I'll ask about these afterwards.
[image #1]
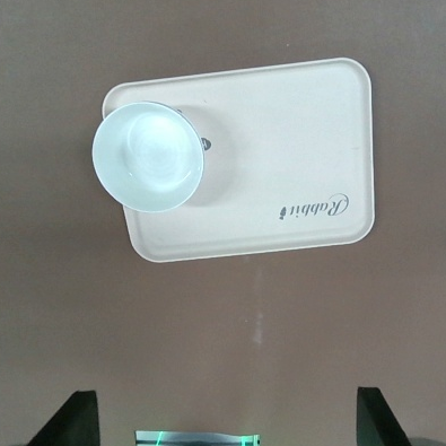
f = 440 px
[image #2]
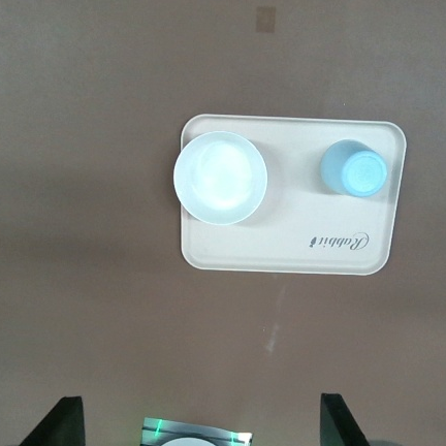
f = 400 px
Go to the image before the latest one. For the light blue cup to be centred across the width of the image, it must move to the right.
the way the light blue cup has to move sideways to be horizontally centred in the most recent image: left.
